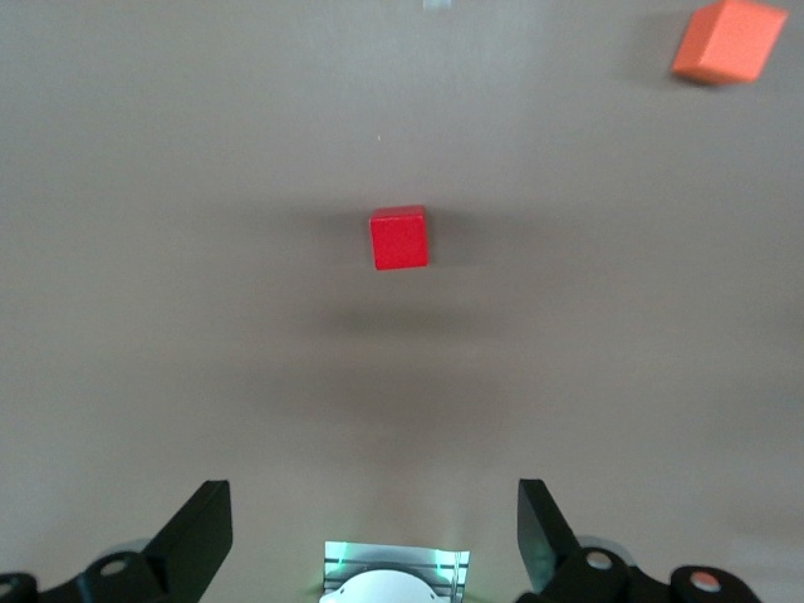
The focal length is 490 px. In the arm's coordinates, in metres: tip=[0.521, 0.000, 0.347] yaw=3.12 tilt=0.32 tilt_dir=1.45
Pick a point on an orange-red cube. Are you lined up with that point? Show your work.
Orange-red cube: at (729, 40)
Going straight down, the gripper lands at: (403, 242)
Error right in the image ~ 0.261 m
Error up in the image ~ 0.161 m
Image right, in the arm's axes = (cos(yaw), sin(yaw)) = (cos(3.12), sin(3.12)) = (-1.000, 0.022)
Image up, in the arm's axes = (-sin(yaw), cos(yaw)) = (-0.022, -1.000)
Move = error right * image right + error up * image up = 0.261 * (-1.000, 0.022) + 0.161 * (-0.022, -1.000) = (-0.265, -0.155) m
Target = tip + move = (0.521, 0.000) + (-0.265, -0.155) = (0.256, -0.155) m
Length of the move = sqrt((-0.265)**2 + (-0.155)**2) = 0.307 m
Lined up (within 0.02 m)? 0.307 >= 0.02, so no
